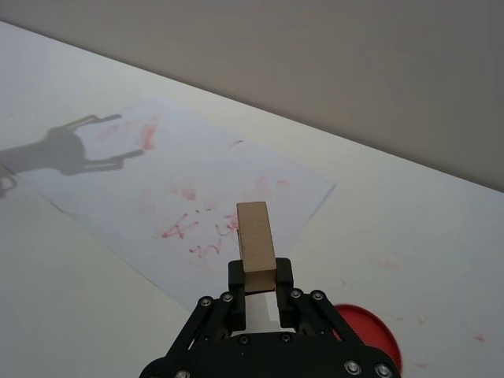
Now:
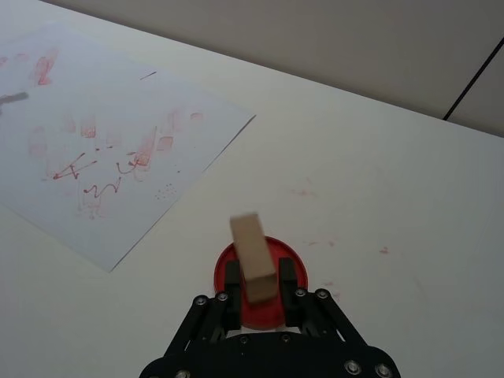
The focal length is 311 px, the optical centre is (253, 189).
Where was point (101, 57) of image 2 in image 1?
[195, 125]
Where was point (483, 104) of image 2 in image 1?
out of view
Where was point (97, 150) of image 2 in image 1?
[197, 211]
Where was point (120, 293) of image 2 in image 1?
hidden
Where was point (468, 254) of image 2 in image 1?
out of view
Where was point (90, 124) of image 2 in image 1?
[190, 187]
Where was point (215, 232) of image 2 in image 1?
hidden
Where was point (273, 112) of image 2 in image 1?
[353, 182]
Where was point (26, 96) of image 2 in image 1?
[134, 160]
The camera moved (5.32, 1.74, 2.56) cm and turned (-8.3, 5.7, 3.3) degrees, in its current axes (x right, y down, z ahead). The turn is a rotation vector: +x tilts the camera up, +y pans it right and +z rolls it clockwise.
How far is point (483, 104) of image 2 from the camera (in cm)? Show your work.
In image 1: out of view, so can't triangulate
Depth ≈ 38.3 cm
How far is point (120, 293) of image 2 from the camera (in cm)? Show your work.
In image 1: hidden, so can't triangulate
Depth ≈ 21.3 cm
